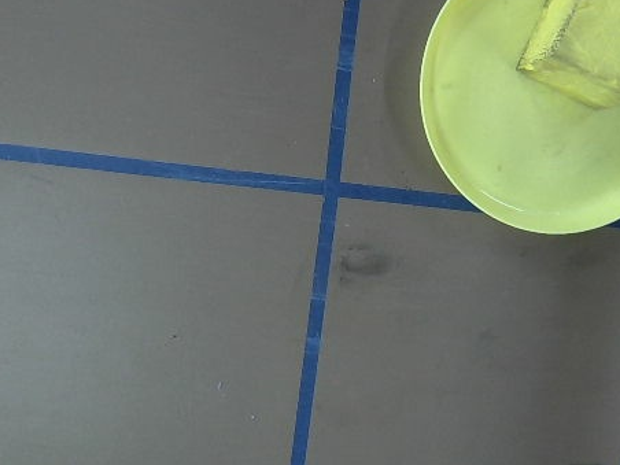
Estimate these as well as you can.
[INFO] estimated 3D distance, pixel (x=615, y=362) to pixel (x=499, y=110): 0.194 m
[INFO] estimated 3D distance, pixel (x=530, y=176) to pixel (x=520, y=414): 0.166 m
[INFO] estimated 3D distance, pixel (x=55, y=166) to pixel (x=534, y=451): 0.376 m
[INFO] estimated depth of pixel (x=55, y=166): 0.405 m
